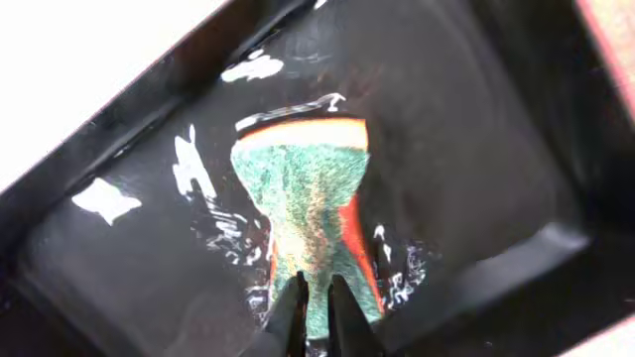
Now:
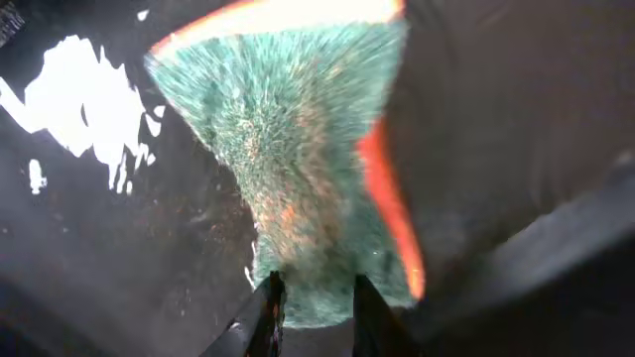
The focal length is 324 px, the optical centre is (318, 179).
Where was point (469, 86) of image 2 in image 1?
[394, 189]
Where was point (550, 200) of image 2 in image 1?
[456, 261]
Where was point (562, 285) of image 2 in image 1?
[470, 321]
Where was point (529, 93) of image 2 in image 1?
[433, 194]
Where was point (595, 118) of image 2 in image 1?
[478, 209]
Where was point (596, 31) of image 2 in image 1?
[470, 158]
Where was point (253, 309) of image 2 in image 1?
on the gripper
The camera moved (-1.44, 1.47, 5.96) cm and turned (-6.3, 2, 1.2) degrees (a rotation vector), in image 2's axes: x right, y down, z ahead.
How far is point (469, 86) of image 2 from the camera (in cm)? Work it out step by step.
Same point in image 1: (394, 189)
Lens distortion: small
Without the rotation = (394, 189) rotated by (6.3, -2, -1.2) degrees = (382, 152)
Parallax in x = 382 - 469 = -87 px
Pixels from centre = 382 - 318 = 64 px
Depth = (focal length * move right - pixels from centre * move ahead) / parallax = (324 * (-1.44) - 64 * 5.96) / (-87) = (-466.56 - 381.44) / (-87) = -848 / (-87) = 9.7 cm
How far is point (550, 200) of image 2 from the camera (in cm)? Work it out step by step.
Same point in image 1: (456, 261)
Lens distortion: small
Without the rotation = (456, 261) rotated by (6.3, -2, -1.2) degrees = (441, 220)
Parallax in x = 441 - 550 = -109 px
Pixels from centre = 441 - 318 = 123 px
Depth = (focal length * move right - pixels from centre * move ahead) / parallax = (324 * (-1.44) - 123 * 5.96) / (-109) = (-466.56 - 733.08) / (-109) = -1199.64 / (-109) = 11.0 cm
